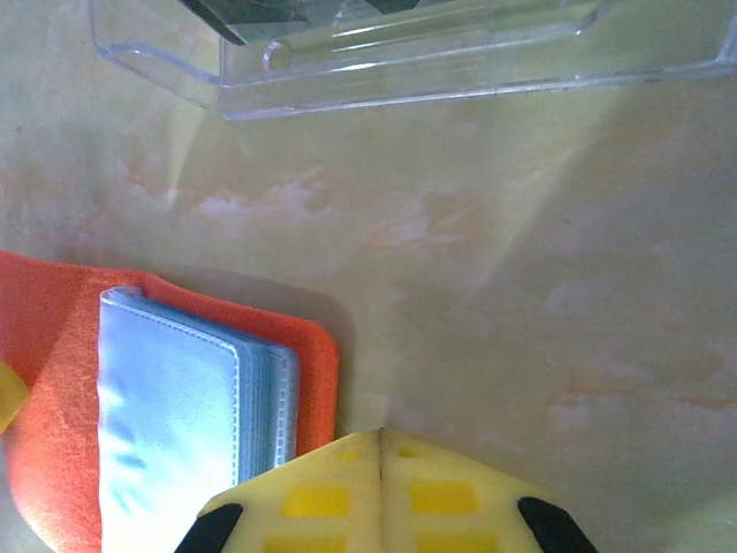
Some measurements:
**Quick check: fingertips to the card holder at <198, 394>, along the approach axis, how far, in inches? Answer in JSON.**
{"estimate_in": 0.4}

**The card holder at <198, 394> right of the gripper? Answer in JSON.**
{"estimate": false}

